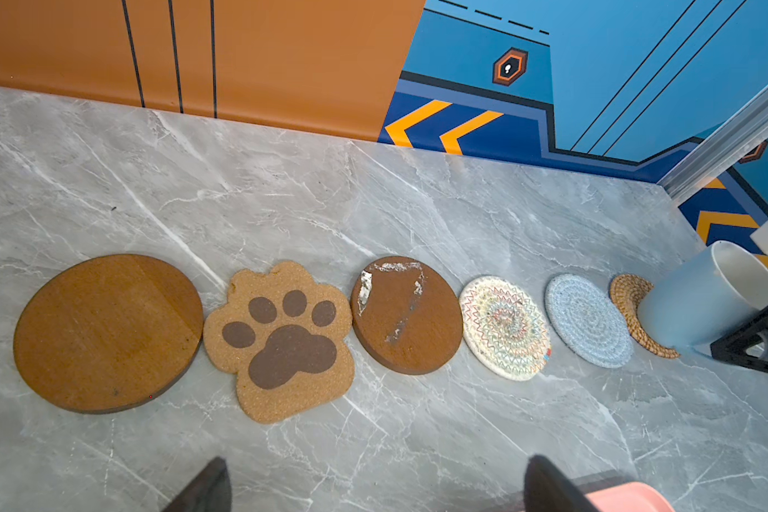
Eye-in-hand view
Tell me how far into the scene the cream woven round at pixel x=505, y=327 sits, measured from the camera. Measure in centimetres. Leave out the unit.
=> 37.4
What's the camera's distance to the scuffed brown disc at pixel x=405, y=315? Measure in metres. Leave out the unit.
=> 0.338
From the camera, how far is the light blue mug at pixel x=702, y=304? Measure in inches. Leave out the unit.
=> 14.7
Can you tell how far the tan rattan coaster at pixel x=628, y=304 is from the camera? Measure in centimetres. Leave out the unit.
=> 45.7
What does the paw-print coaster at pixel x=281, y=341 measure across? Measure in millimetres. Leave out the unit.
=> 112
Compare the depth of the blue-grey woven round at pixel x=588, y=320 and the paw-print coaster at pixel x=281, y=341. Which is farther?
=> blue-grey woven round
